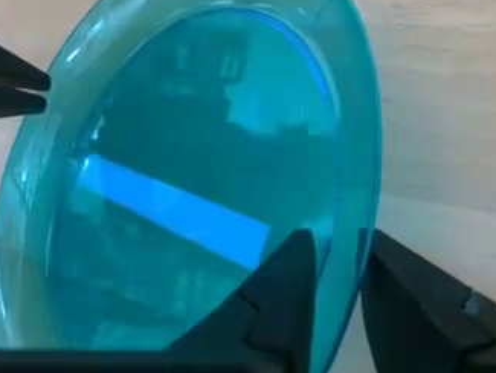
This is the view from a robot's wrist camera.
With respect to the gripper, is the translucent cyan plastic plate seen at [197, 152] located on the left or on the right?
I'd say left.
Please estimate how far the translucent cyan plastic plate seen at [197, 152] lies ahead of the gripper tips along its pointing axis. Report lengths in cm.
That'd be 5.0 cm.
